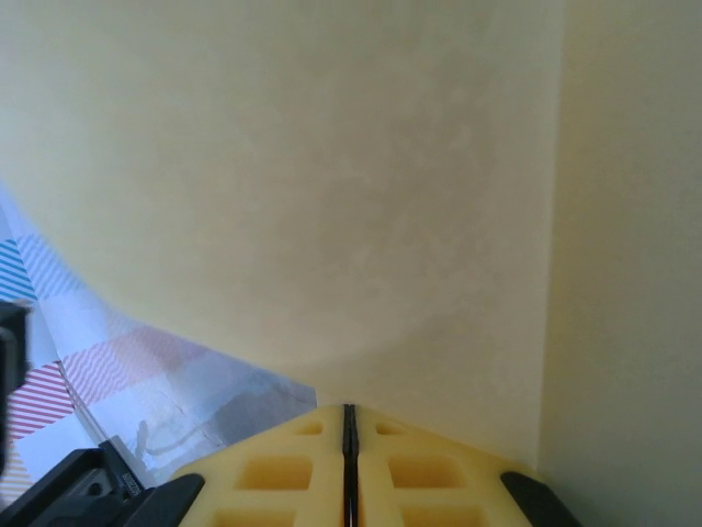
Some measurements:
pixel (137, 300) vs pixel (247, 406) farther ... pixel (137, 300)
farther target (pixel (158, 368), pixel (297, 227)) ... pixel (158, 368)
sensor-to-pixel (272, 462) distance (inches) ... 2.7
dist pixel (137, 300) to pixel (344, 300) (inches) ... 5.6
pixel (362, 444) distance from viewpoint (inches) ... 2.8
